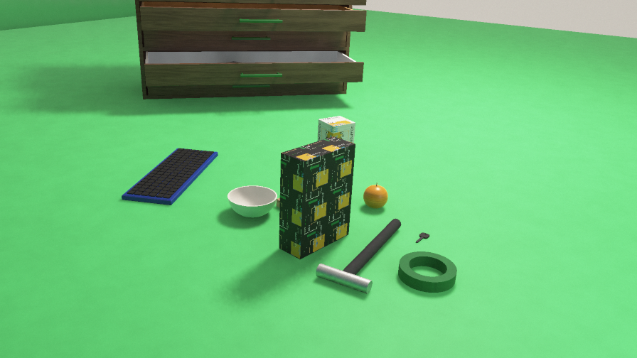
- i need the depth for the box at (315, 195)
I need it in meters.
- About 1.13 meters
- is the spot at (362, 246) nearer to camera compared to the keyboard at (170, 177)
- Yes
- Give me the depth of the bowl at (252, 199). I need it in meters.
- About 1.38 meters
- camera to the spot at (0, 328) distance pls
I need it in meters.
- About 0.91 meters
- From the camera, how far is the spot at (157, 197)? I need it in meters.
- About 1.36 meters
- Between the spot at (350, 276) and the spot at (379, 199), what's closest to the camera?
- The spot at (350, 276)
